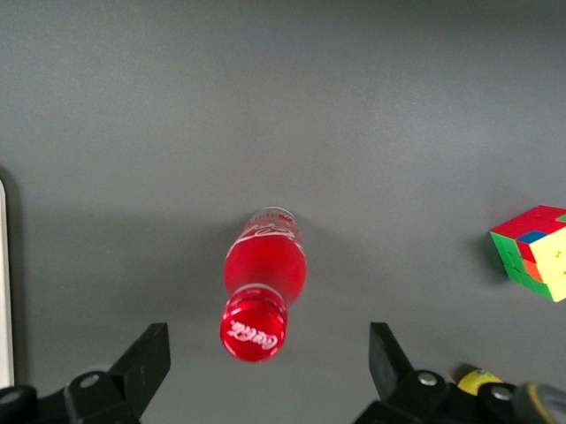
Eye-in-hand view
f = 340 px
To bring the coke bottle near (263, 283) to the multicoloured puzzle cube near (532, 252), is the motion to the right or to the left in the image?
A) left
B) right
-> B
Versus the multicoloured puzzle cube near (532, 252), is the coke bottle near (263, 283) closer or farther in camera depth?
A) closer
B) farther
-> A
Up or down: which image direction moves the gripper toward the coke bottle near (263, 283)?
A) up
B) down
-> A
